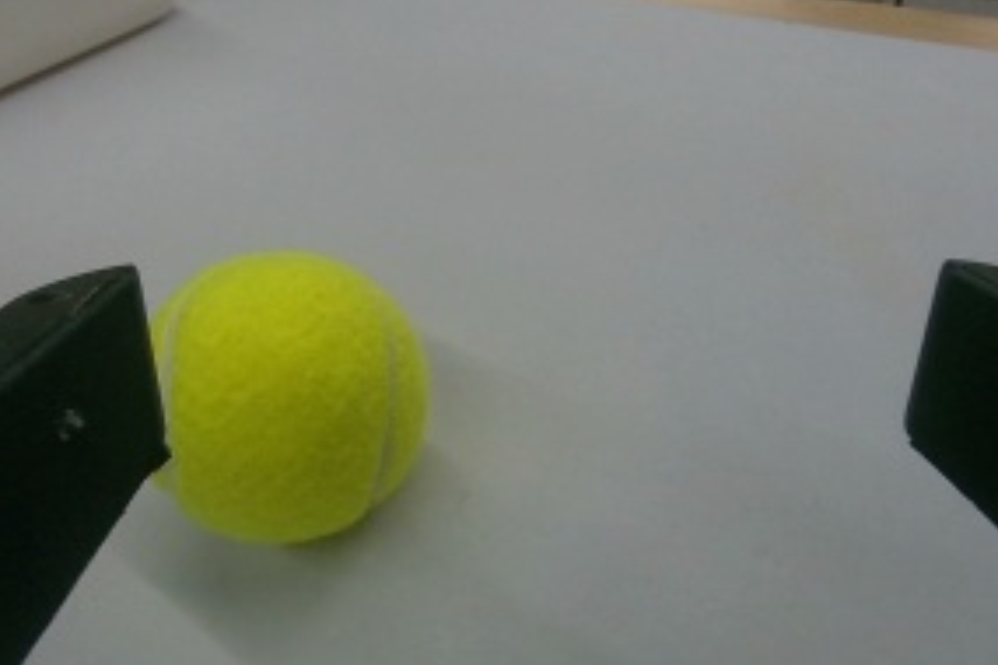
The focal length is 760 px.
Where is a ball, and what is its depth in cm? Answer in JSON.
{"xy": [288, 397], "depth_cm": 14.7}
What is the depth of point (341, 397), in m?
0.151
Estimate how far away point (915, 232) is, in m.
0.254
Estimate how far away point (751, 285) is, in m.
0.241
